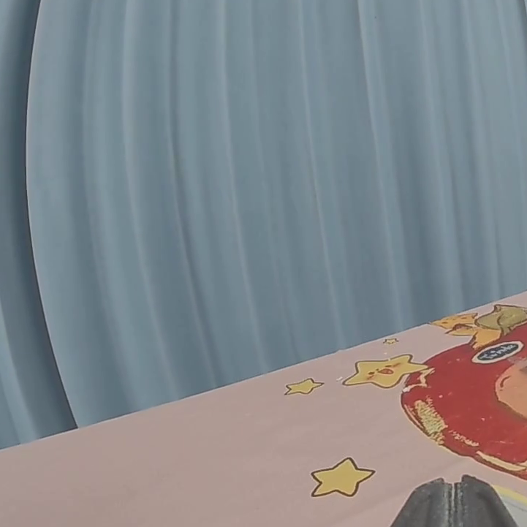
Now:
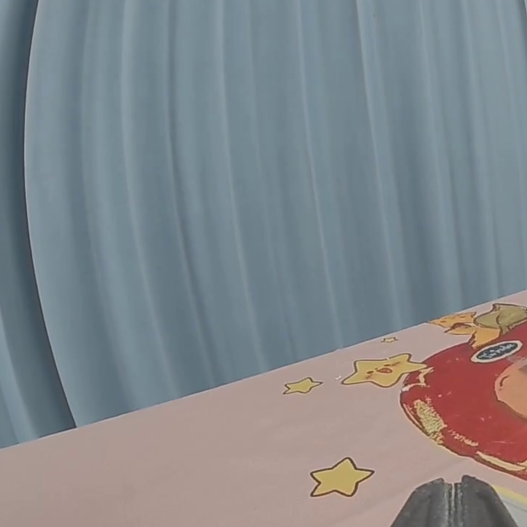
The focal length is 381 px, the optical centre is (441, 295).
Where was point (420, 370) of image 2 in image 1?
[421, 371]
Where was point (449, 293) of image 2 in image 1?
[451, 294]
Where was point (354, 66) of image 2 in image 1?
[355, 68]
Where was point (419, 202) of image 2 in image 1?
[420, 203]
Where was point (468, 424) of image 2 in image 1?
[469, 424]
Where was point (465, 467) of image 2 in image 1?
[465, 467]
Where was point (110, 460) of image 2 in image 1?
[111, 461]
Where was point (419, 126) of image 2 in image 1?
[420, 128]
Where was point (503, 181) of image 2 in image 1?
[504, 183]
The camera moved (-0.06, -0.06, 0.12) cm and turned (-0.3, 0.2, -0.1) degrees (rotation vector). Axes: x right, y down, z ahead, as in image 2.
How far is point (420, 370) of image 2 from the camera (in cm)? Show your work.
Same point in image 1: (421, 371)
Lens distortion: small
Corrected for the turn = (421, 371) rotated by (0.3, -0.2, 0.1) degrees = (420, 369)
Parallax in y = 369 − 370 = -1 px, too small to triangulate
Depth ≈ 35.3 cm
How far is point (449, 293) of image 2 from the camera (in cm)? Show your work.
Same point in image 1: (451, 294)
Lens distortion: small
Corrected for the turn = (451, 294) rotated by (0.3, -0.2, 0.1) degrees = (450, 292)
Parallax in x = 450 − 449 = 1 px, too small to triangulate
Depth ≈ 117.1 cm
